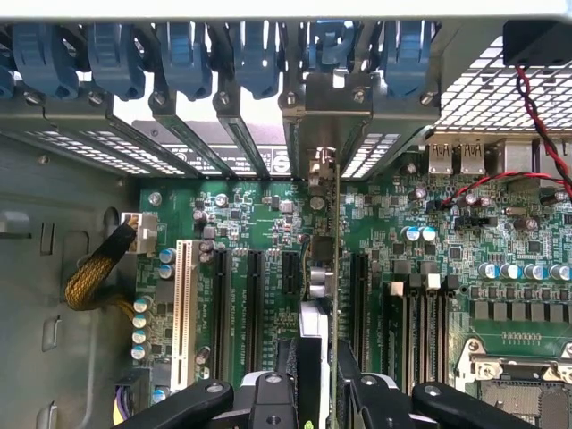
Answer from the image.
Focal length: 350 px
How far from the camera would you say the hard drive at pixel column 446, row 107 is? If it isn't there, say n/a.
n/a

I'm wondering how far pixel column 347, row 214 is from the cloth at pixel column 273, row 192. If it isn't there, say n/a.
n/a

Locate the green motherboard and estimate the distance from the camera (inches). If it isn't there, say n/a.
column 260, row 210, 8.6 in

